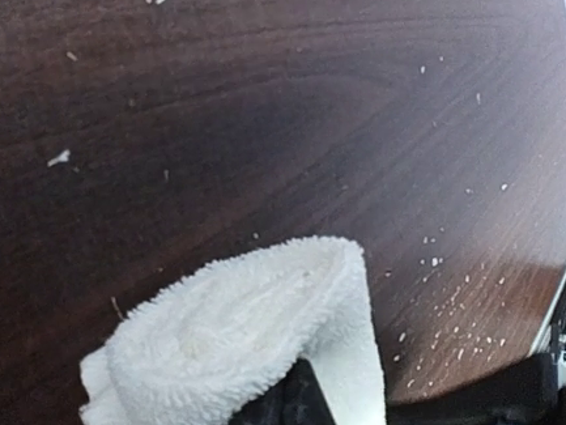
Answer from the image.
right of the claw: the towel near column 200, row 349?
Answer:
nope
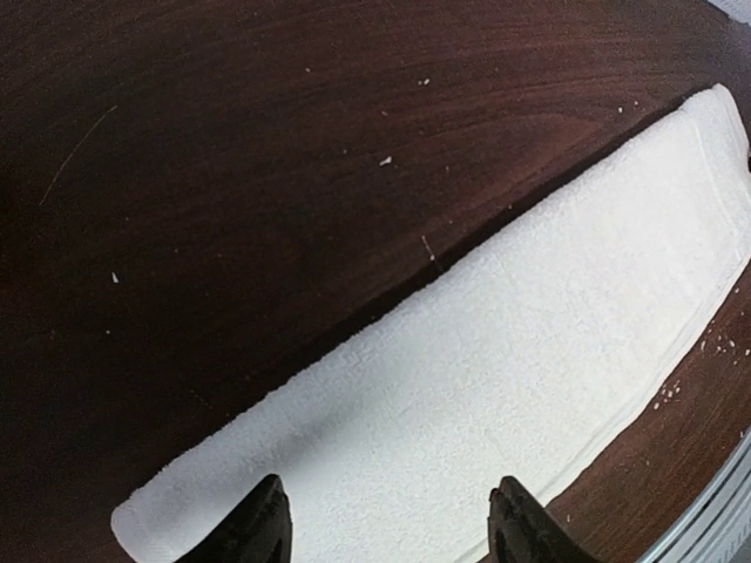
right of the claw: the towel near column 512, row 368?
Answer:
yep
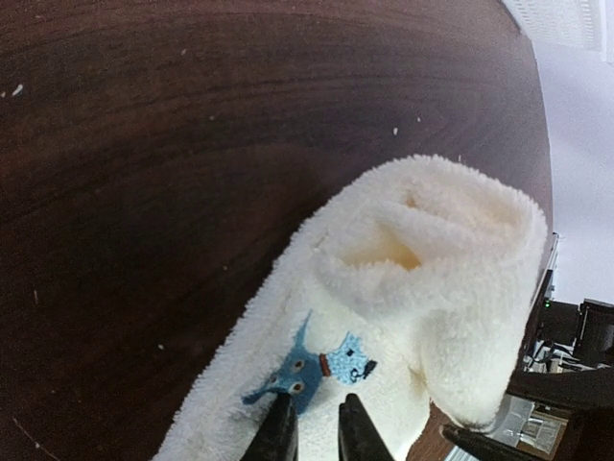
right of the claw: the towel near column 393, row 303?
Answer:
yep
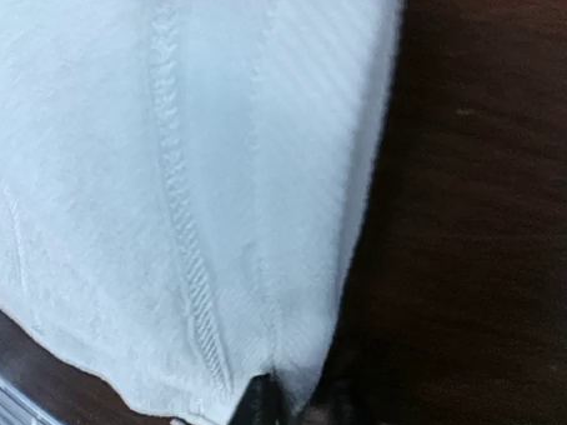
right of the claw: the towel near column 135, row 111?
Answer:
nope
